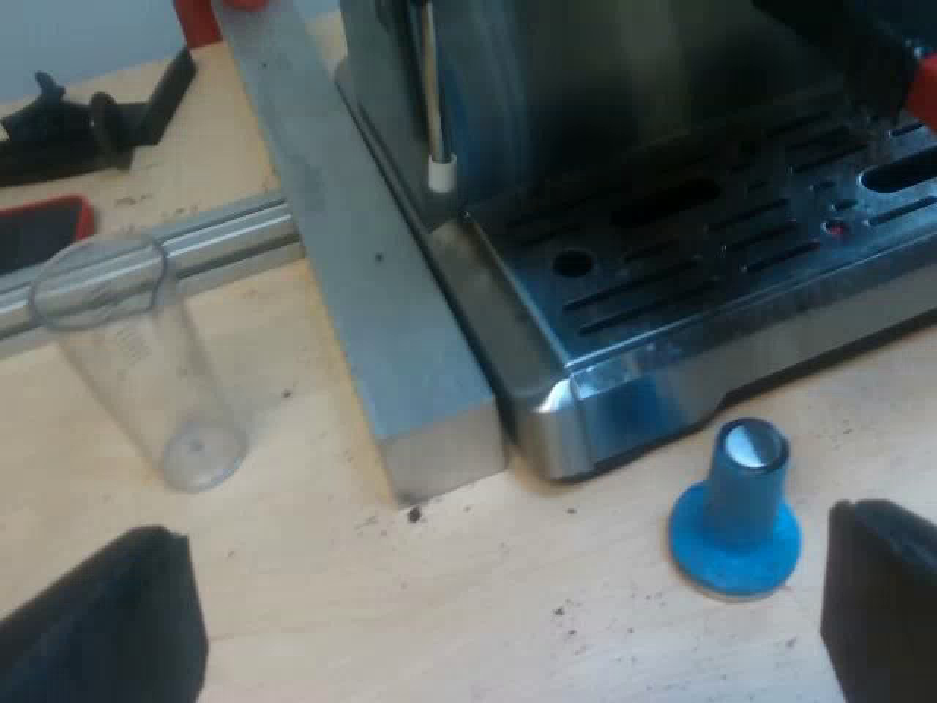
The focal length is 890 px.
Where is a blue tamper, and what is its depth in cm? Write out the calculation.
Pixel: (734, 526)
Endpoints: (670, 518), (785, 503)
Span in the image = sqrt((785 - 670)**2 + (518 - 503)**2) = 116 px
Physical span ~ 4.6 cm
Distance from the camera = focal length * physical span / span in the image = 890 * 4.6 / 116 = 35.3 cm
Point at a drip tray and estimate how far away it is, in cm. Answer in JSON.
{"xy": [625, 293], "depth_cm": 38.0}
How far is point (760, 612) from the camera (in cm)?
33.5
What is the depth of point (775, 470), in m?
0.30
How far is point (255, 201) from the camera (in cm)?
49.8
